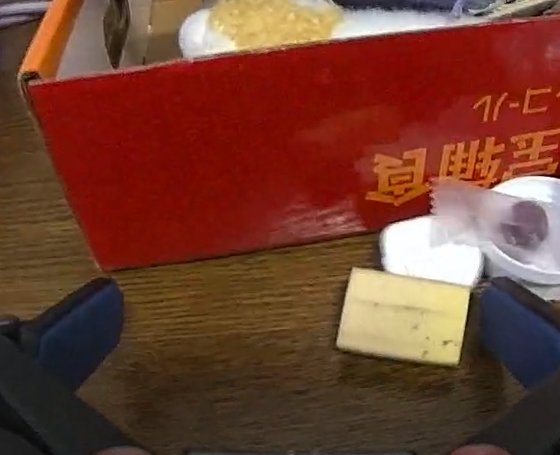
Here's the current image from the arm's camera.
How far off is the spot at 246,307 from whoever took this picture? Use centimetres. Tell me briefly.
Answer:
Somewhere near 18.1 centimeters.
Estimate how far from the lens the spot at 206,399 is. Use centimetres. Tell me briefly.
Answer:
Close to 15.9 centimeters.
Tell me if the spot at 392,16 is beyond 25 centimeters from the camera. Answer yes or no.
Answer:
No
